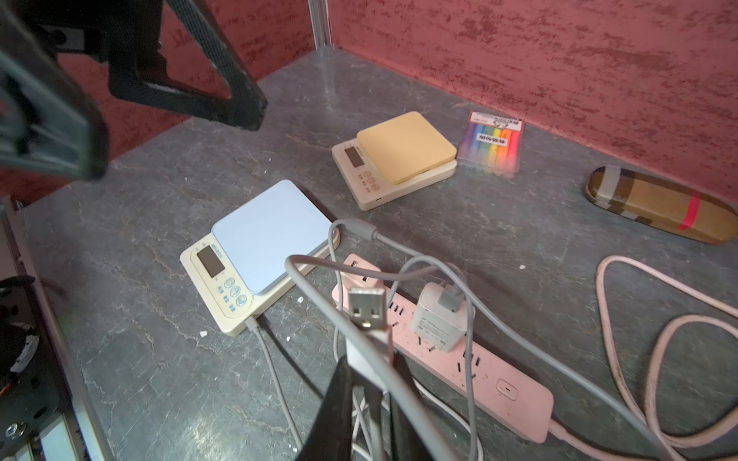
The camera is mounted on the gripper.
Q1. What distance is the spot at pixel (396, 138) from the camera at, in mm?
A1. 430 mm

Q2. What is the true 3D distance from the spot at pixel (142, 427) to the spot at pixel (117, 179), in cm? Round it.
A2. 39 cm

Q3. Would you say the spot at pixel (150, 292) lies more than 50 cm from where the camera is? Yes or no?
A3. no

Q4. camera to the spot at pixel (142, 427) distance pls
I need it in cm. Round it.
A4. 26 cm

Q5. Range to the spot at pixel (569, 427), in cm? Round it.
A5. 24 cm

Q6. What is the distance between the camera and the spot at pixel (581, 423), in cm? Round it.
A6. 25 cm

